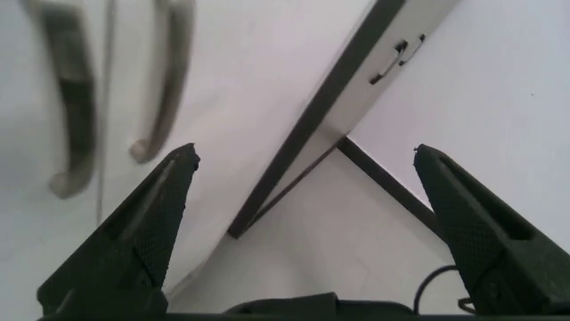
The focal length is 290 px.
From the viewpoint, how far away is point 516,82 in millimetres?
738

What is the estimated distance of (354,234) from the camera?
0.94 meters

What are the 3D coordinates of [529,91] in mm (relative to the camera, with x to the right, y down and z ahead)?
(631, -185, 733)

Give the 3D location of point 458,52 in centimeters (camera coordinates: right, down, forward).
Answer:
(46.4, -29.6, 76.1)

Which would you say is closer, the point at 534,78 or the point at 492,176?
the point at 534,78

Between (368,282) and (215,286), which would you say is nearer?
(215,286)

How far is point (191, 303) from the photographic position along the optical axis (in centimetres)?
64.5

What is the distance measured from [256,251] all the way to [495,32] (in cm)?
82.4

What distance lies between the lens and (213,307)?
654mm

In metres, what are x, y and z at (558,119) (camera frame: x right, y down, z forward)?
(0.712, -0.115, 0.738)

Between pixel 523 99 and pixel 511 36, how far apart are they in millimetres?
167

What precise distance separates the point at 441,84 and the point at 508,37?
0.582ft

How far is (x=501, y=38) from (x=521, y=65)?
85mm

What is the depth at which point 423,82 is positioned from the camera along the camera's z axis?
842 mm

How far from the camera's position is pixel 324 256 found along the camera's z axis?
0.85m

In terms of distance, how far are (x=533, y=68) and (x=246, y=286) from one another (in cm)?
89.3

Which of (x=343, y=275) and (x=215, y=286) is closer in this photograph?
(x=215, y=286)

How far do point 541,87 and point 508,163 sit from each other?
22.0 centimetres

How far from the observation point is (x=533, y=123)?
75.9 cm

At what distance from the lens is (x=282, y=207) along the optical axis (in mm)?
903

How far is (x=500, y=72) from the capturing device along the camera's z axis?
2.437ft
